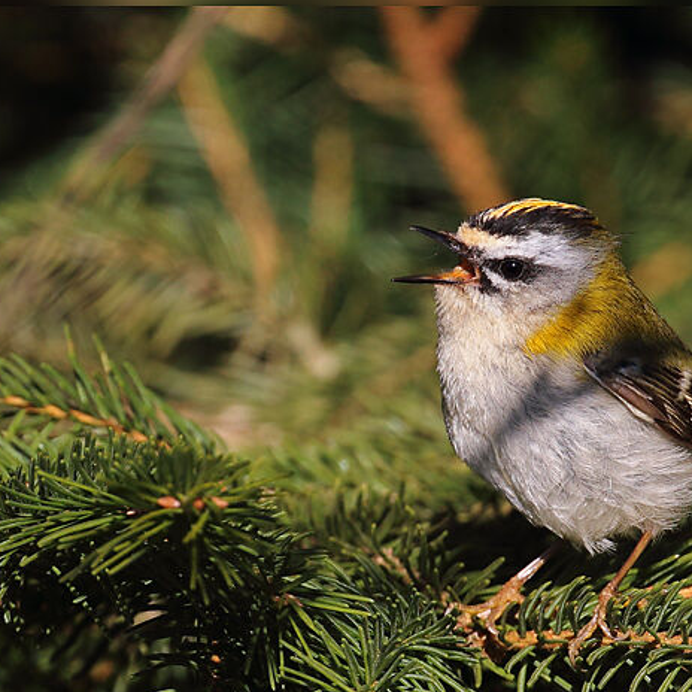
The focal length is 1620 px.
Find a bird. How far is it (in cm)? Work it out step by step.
Pixel: (585, 395)
Edge pixels: (419, 225), (683, 521)
Size in the image = sqrt((683 - 419)**2 + (521 - 225)**2) = 397 px
Real size ~ 6.4 cm
Depth = focal length * real size / size in the image = 1620 * 6.4 / 397 = 26.1 cm
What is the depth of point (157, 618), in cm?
21.7
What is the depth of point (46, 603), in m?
0.232
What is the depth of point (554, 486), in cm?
24.7
